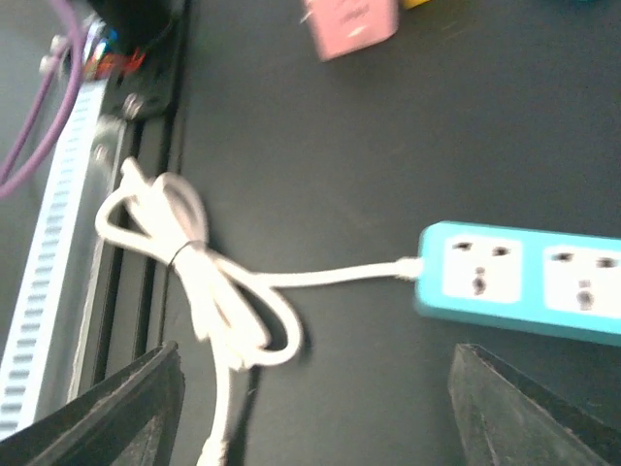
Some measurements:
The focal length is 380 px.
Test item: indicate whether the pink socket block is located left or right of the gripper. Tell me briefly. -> Right, as far as I can tell.
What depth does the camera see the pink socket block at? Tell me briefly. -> It's roughly 11.4 inches from the lens.
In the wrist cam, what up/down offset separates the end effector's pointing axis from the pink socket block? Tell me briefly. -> I'd say 3.5 inches up.
